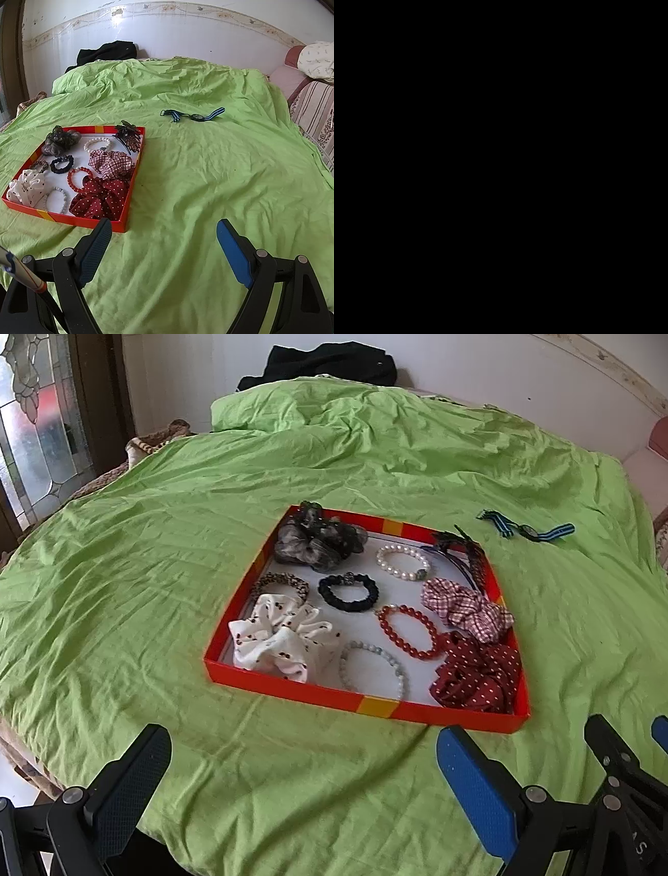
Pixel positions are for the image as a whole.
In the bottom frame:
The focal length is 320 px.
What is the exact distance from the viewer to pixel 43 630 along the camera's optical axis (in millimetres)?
234

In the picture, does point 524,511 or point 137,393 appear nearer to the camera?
point 524,511

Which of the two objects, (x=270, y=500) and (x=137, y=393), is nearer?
(x=270, y=500)

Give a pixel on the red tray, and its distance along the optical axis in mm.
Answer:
(361, 700), 218 mm

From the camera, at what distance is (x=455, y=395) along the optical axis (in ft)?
2.40

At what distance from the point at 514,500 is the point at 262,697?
2.032ft

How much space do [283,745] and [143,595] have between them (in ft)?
0.74

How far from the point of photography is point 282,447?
564 mm

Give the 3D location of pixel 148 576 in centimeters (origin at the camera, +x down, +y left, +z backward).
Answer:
(-3.8, 21.4, -32.1)

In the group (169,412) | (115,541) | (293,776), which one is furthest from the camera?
(169,412)

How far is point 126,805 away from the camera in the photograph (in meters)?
0.06

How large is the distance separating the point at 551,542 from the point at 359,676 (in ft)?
1.69

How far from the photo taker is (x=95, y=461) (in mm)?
804

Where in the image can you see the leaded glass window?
(26, 396)

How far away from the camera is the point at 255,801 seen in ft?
0.56

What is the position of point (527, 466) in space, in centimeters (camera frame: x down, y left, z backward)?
(-30.7, -42.2, -54.1)

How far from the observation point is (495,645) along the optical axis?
0.26 meters

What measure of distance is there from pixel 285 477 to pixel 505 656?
0.47m

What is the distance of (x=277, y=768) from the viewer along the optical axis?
0.18 m
